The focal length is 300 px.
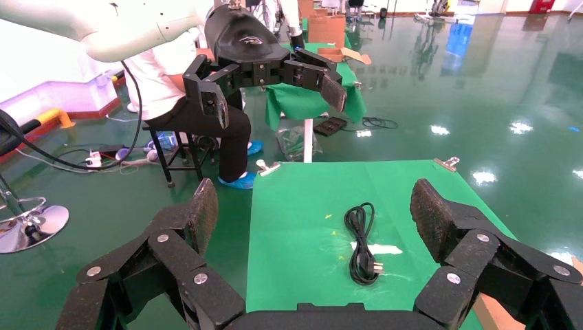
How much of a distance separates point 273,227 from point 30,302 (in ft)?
3.948

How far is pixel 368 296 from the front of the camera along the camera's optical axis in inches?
21.41

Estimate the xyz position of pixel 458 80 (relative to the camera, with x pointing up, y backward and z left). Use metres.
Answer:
(1.002, -3.378, -1.869)

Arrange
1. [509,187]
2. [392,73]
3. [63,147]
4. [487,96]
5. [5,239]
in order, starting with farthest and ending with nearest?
1. [392,73]
2. [487,96]
3. [63,147]
4. [509,187]
5. [5,239]

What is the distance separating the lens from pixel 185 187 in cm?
183.4

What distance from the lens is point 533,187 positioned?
1.817 metres

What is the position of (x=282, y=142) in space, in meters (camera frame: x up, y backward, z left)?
(0.202, -2.357, 0.083)

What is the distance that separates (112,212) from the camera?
162.4 centimetres

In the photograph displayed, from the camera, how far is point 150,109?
122.9 cm

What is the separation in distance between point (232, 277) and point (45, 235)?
3.144ft

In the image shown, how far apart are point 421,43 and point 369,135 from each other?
304.5 cm

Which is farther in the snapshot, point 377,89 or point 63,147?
point 377,89

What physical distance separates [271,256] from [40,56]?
2624 mm

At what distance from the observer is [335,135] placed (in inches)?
98.09

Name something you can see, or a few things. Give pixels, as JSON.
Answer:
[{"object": "cord", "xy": [361, 245]}]

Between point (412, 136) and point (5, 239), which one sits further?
point (412, 136)

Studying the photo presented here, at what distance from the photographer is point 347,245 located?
2.111ft

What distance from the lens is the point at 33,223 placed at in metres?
1.439
